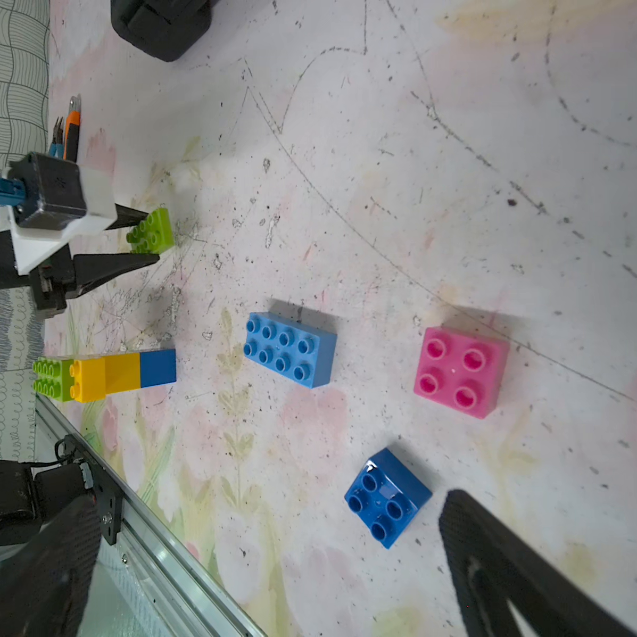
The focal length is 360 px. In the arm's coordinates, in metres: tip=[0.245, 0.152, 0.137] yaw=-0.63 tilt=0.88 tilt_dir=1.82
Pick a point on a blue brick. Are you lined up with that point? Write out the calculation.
Blue brick: at (385, 496)
Going straight down, the gripper lands at: (435, 424)
Error right in the picture ≈ -0.020 m
Error up in the picture ≈ -0.035 m
Picture right, in the arm's axes = (cos(yaw), sin(yaw)) = (cos(-0.63), sin(-0.63)) = (0.808, -0.589)
Picture up, in the arm's axes = (-sin(yaw), cos(yaw)) = (0.589, 0.808)
Move = error right × picture right + error up × picture up = -0.020 × (0.808, -0.589) + (-0.035) × (0.589, 0.808) = (-0.037, -0.017) m
New position = tip + move = (0.245, 0.152) + (-0.037, -0.017) = (0.208, 0.135) m
Length of the move = √((-0.037)² + (-0.017)²) = 0.041 m
Lined up (within 0.02 m)? 0.041 ≥ 0.02, so no
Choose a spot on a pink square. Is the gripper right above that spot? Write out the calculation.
Pink square: at (460, 372)
Going straight down, the gripper lands at: (435, 424)
Error right in the picture ≈ 0.018 m
Error up in the picture ≈ 0.029 m
Picture right, in the arm's axes = (cos(yaw), sin(yaw)) = (cos(-0.63), sin(-0.63)) = (0.808, -0.589)
Picture up, in the arm's axes = (-sin(yaw), cos(yaw)) = (0.589, 0.808)
Move = error right × picture right + error up × picture up = 0.018 × (0.808, -0.589) + 0.029 × (0.589, 0.808) = (0.032, 0.013) m
New position = tip + move = (0.245, 0.152) + (0.032, 0.013) = (0.277, 0.165) m
Length of the move = √(0.032² + 0.013²) = 0.035 m
Lined up (within 0.02 m)? 0.035 ≥ 0.02, so no
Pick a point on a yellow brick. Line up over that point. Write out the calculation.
Yellow brick: at (87, 372)
Going straight down, the gripper lands at: (435, 424)
Error right in the picture ≈ -0.239 m
Error up in the picture ≈ 0.014 m
Picture right, in the arm's axes = (cos(yaw), sin(yaw)) = (cos(-0.63), sin(-0.63)) = (0.808, -0.589)
Picture up, in the arm's axes = (-sin(yaw), cos(yaw)) = (0.589, 0.808)
Move = error right × picture right + error up × picture up = -0.239 × (0.808, -0.589) + 0.014 × (0.589, 0.808) = (-0.185, 0.152) m
New position = tip + move = (0.245, 0.152) + (-0.185, 0.152) = (0.060, 0.304) m
Length of the move = √((-0.185)² + 0.152²) = 0.239 m
Lined up before the move (within 0.02 m)? 0.239 ≥ 0.02, so no
